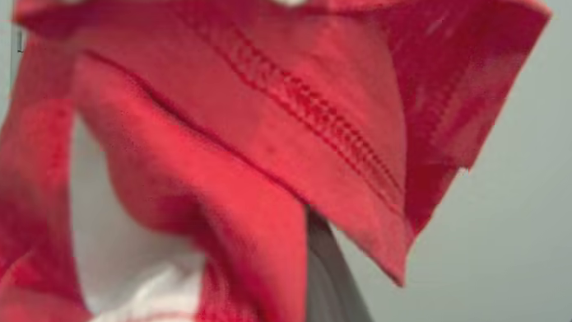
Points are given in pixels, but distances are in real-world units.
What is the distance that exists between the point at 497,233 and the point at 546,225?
2.42 inches

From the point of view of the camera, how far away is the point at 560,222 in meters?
0.564

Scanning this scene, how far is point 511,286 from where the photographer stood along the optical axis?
608 mm

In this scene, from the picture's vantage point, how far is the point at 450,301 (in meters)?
0.643

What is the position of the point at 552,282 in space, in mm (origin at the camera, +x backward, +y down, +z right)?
(-589, 168, 367)

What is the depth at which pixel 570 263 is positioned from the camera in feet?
1.888

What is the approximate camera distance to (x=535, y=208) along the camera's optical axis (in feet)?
1.867

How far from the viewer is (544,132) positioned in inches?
21.18

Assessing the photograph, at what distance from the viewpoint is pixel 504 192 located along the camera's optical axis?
57.4 centimetres

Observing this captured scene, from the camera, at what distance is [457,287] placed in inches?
24.94

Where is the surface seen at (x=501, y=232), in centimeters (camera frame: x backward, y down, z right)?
(-59.1, 9.9, 30.0)

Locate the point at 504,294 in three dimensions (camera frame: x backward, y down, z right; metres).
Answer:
(-0.614, 0.191, 0.313)

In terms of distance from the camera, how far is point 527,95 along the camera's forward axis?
530mm
